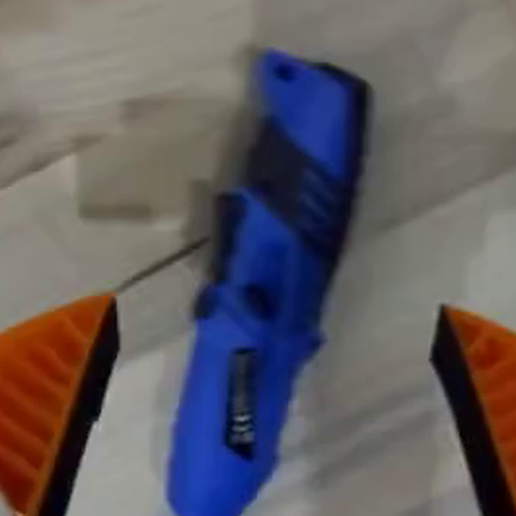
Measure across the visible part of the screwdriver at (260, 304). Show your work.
Actual size ≈ 4.9 cm
Opposite edges: (202, 290), (321, 320)
Apparent size = √((321 - 202)² + (320 - 290)²) = 123 px
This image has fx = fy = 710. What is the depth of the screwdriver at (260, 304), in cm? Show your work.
Depth = focal length × actual size / apparent size = 710 × 4.9 / 123 = 28.3 cm
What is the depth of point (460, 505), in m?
0.378
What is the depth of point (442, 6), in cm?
27.6
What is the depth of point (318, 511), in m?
0.369
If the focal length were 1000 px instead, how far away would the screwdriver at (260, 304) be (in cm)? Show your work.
Depth = focal length × actual size / apparent size = 1000 × 4.9 / 123 = 39.8 cm
